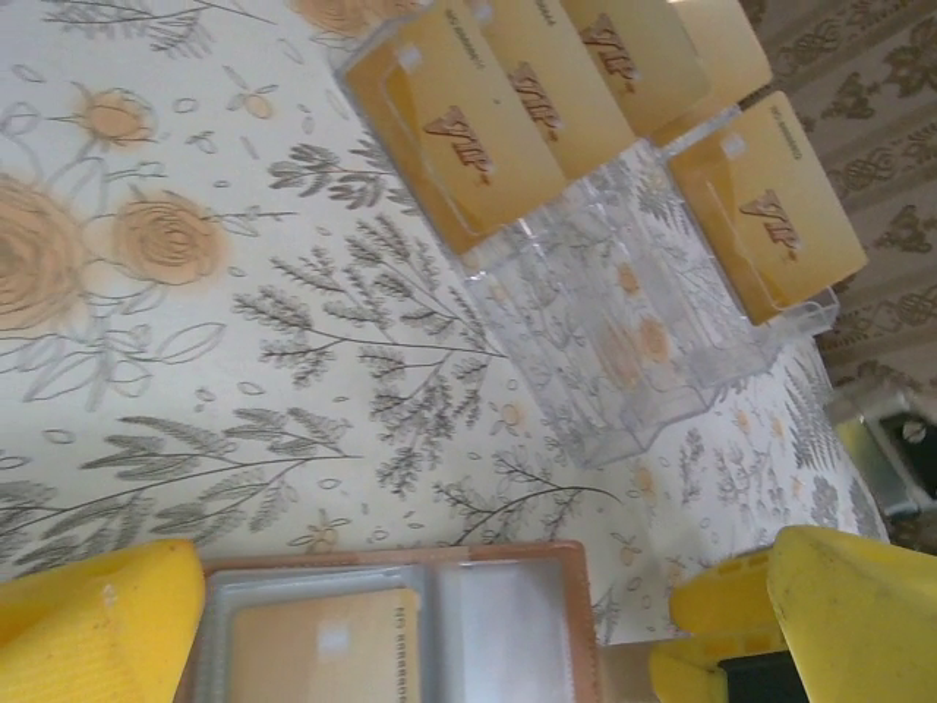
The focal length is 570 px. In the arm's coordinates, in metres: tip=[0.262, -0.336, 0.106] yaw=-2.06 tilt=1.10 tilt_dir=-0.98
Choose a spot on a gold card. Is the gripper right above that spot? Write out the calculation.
Gold card: at (756, 186)
Spot straight below the gripper: (273, 586)
Error right in the image: about 0.150 m
Error up in the image: about 0.160 m
Image right, in the arm's axes = (cos(yaw), sin(yaw)) = (cos(-2.06), sin(-2.06)) = (-0.470, -0.883)
Image up, in the arm's axes = (-sin(yaw), cos(yaw)) = (0.883, -0.470)
Move = error right * image right + error up * image up = 0.150 * (-0.470, -0.883) + 0.160 * (0.883, -0.470) = (0.071, -0.208) m
Target = tip + move = (0.262, -0.336) + (0.071, -0.208) = (0.333, -0.544) m
Length of the move = sqrt(0.071^2 + (-0.208)^2) = 0.220 m
Lined up (within 0.02 m)? 0.220 >= 0.02, so no
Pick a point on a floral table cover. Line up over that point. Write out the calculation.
Floral table cover: at (252, 365)
Spot straight below the gripper: (273, 586)
Error right in the image: about -0.014 m
Error up in the image: about 0.062 m
Image right, in the arm's axes = (cos(yaw), sin(yaw)) = (cos(-2.06), sin(-2.06)) = (-0.470, -0.883)
Image up, in the arm's axes = (-sin(yaw), cos(yaw)) = (0.883, -0.470)
Move = error right * image right + error up * image up = -0.014 * (-0.470, -0.883) + 0.062 * (0.883, -0.470) = (0.061, -0.017) m
Target = tip + move = (0.262, -0.336) + (0.061, -0.017) = (0.323, -0.353) m
Length of the move = sqrt(0.061^2 + (-0.017)^2) = 0.063 m
Already lined up (within 0.02 m)? 0.063 >= 0.02, so no
